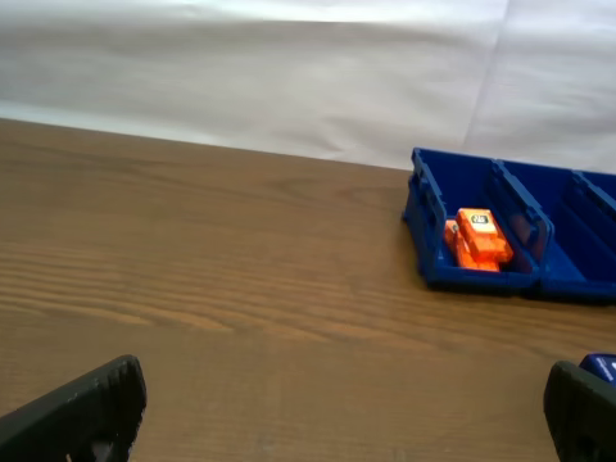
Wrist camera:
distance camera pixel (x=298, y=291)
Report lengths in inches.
It's roughly 14.5 in from the lens.
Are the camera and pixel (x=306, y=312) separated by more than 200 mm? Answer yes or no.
yes
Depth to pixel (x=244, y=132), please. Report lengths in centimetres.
Maybe 60.8 cm.
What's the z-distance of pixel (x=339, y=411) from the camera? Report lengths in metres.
I'd estimate 0.272 m.
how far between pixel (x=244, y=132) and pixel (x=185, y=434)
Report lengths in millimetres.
About 443 mm apart.
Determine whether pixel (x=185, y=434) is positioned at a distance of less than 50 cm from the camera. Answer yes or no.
yes
